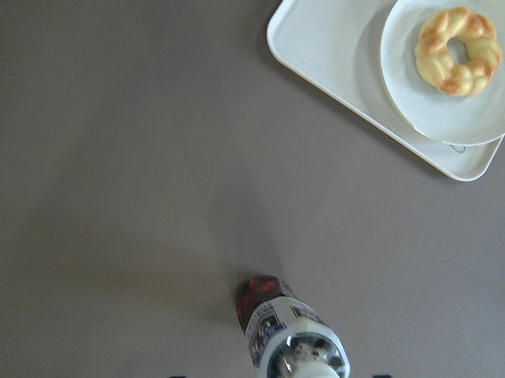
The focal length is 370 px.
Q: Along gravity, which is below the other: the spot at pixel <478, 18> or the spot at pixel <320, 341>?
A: the spot at pixel <478, 18>
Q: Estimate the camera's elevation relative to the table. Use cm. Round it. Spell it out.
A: forty-one centimetres
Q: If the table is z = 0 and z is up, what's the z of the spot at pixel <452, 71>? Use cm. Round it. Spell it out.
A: three centimetres
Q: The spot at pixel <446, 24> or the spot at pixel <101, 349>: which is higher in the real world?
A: the spot at pixel <446, 24>
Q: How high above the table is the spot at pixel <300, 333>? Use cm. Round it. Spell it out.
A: seventeen centimetres
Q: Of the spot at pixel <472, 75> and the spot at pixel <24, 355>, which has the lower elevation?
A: the spot at pixel <24, 355>
